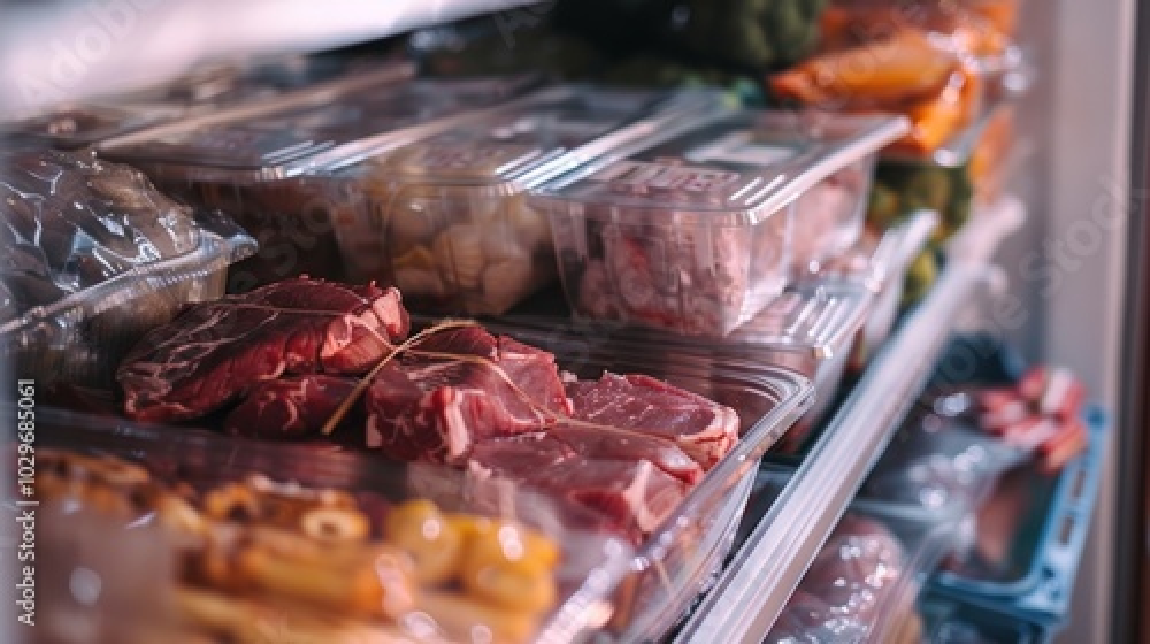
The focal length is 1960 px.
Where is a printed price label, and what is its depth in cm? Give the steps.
Pixel: (665, 178)
Endpoints: (592, 175), (737, 180)
Apparent size = √((737 − 592)² + (180 − 175)²) = 145 px
Physical size ≈ 6.3 cm
Depth = focal length × physical size ÷ apparent size = 1960 × 6.3 ÷ 145 = 85.2 cm
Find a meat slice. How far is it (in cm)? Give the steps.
Pixel: (258, 346)
Endpoints: (120, 382), (401, 304)
Apparent size = √((401 − 120)² + (382 − 304)²) = 292 px
Physical size ≈ 10.5 cm
Depth = focal length × physical size ÷ apparent size = 1960 × 10.5 ÷ 292 = 70.5 cm
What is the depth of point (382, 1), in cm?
89.6
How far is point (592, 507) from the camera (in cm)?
66.2
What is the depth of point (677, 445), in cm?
70.7
